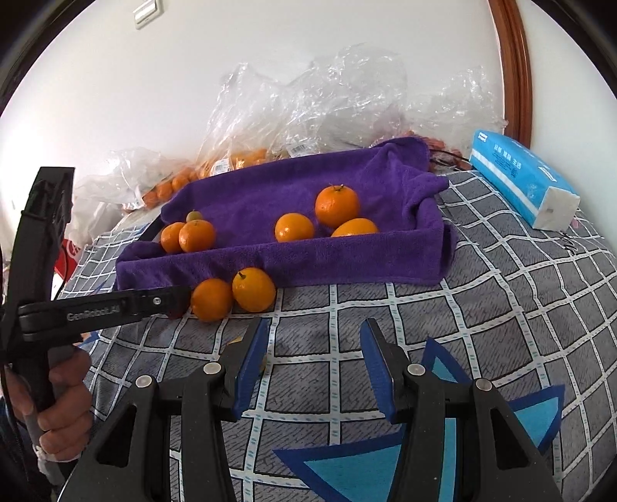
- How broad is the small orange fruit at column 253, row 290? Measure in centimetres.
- 3 cm
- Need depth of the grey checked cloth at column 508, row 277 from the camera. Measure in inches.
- 5 in
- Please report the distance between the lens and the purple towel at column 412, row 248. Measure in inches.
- 6 in
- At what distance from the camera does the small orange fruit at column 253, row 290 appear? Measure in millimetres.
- 159 mm
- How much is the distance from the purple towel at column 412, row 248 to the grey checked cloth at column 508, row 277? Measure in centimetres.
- 9 cm
